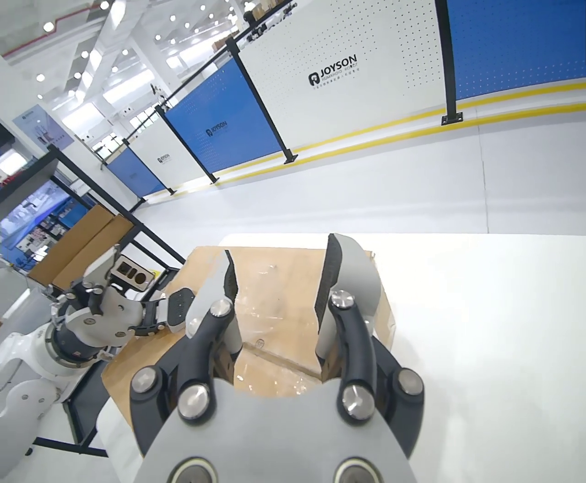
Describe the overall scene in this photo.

A gray and black gripper reaches toward a taped cardboard box on a white surface, with a white robotic arm off to the left. Behind them is a bright indoor space with a pale floor, blue and white partition panels, and yellow lines along the floor. A dark-framed shelf holding brown cardboard stands at the left.

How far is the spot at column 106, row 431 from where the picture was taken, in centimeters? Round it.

42 cm

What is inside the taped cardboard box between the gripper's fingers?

I can't tell what the box contains, because its contents aren't visible in the photo.

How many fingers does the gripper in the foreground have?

Two fingers

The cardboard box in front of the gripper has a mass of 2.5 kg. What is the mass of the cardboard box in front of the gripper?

The cardboard box has a mass of 2.5 kg.

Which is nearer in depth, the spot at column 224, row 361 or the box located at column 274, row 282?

the spot at column 224, row 361

